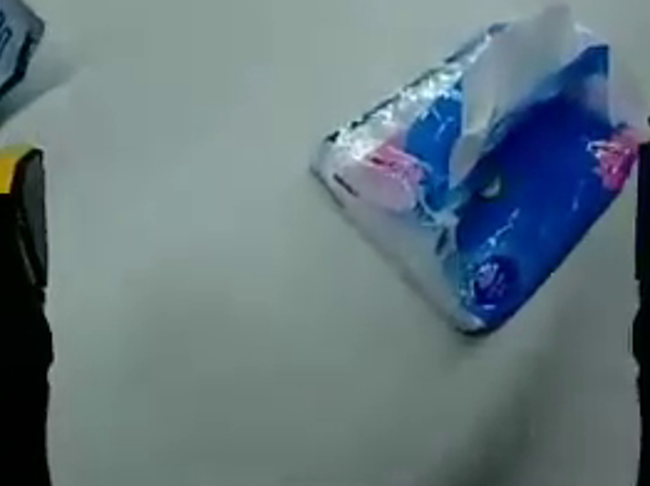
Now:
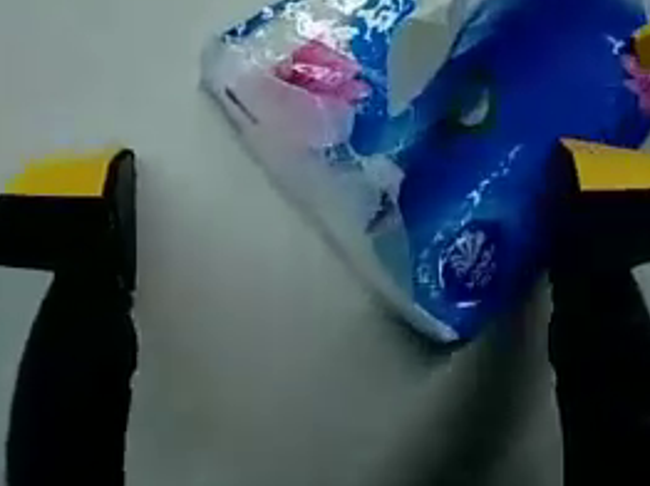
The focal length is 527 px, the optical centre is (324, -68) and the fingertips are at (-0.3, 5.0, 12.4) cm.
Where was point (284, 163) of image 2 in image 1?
[375, 222]
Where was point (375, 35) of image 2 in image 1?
[432, 138]
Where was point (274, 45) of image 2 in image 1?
[365, 141]
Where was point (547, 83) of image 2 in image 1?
[539, 170]
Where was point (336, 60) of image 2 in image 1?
[407, 154]
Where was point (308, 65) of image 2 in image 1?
[389, 155]
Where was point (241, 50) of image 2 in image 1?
[343, 145]
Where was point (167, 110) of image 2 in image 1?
[286, 189]
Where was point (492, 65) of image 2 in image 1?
[504, 159]
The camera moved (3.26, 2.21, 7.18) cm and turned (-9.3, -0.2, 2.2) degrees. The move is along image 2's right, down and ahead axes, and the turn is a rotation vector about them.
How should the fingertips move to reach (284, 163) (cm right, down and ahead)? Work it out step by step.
Match in image 1: (375, 222)
Lens distortion: too large to triangulate
Estimated depth ≈ 12.5 cm
Right of the camera ≈ -1.0 cm
Down from the camera ≈ 5.9 cm
Offset = (right, down, depth) - fingertips = (-1.0, 5.9, 12.5) - (-0.3, 5.0, 12.4) = (-0.7, 0.9, 0.1) cm
Between the fingers? yes
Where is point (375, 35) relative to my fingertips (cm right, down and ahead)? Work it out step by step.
Match in image 1: (432, 138)
Lens distortion: too large to triangulate
Estimated depth ≈ 14.8 cm
Right of the camera = (x - centre x) × depth / focal length = (375 - 324) × 14.8 / 527 = 1.4 cm
Down from the camera = (y - centre y) × depth / focal length = (35 - (-68)) × 14.8 / 527 = 2.9 cm
Offset = (right, down, depth) - fingertips = (1.4, 2.9, 14.8) - (-0.3, 5.0, 12.4) = (1.7, -2.1, 2.4) cm
Between the fingers? no
